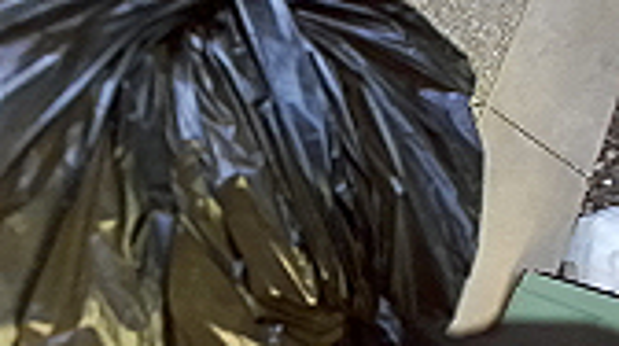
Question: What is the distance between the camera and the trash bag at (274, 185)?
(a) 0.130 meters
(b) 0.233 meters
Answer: a

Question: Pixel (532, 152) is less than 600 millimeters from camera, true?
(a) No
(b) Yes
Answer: a

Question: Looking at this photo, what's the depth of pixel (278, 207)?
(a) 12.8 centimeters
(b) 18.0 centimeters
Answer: a

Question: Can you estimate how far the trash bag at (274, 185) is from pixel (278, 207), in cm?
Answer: 0.9 centimeters.

